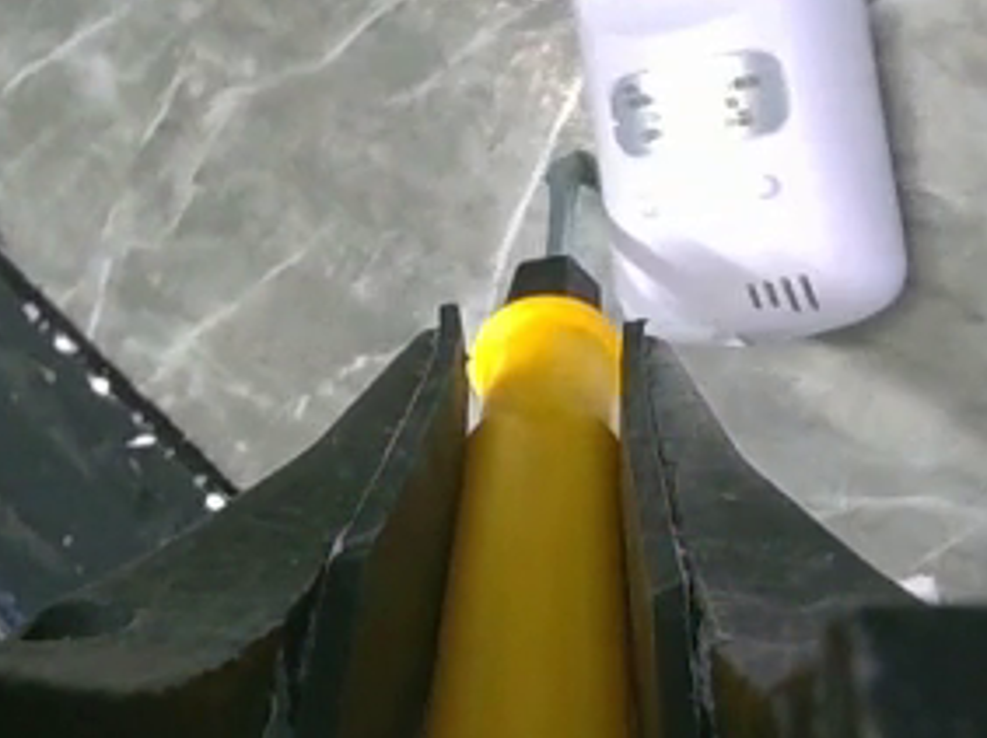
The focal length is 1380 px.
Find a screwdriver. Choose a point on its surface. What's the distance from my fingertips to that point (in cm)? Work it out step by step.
Where the fingertips would meet: at (543, 363), depth ~ 14.9 cm
Screwdriver: at (547, 550), depth ~ 8.7 cm
Ahead = object depth - fingertip depth = 8.7 - 14.9 = -6.2 cm
Right of the fingertips ~ 0.2 cm
Down from the fingertips ~ 0.4 cm
Distance = sqrt(ahead**2 + right**2 + down**2) = sqrt((-6.2)**2 + 0.2**2 + 0.4**2) = 6.2 cm
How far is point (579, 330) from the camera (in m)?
0.143
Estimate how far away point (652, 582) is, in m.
0.082
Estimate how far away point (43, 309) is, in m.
0.294
